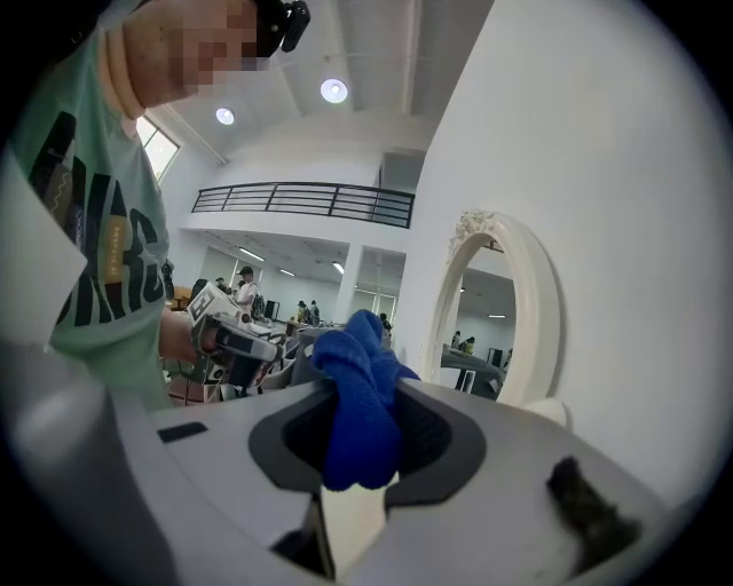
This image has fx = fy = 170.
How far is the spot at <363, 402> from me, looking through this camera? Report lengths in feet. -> approx. 0.3 feet
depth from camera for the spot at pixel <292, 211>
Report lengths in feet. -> approx. 10.6 feet
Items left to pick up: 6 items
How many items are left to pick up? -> There are 6 items left to pick up.
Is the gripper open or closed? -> The gripper looks closed around a soft blue item.
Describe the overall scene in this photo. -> The photo shows a bright, white-walled room with a high ceiling and a balcony with a dark railing. A person in a green shirt stands close by on the left, and an ornate white oval mirror is on the right. More people can be seen in the background, and a soft blue item is near the camera.
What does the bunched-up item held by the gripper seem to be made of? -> It seems to be made of a soft, fuzzy fabric.
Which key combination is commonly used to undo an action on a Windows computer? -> Ctrl + Z
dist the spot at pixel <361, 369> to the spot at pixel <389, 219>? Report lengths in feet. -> approx. 11.3 feet
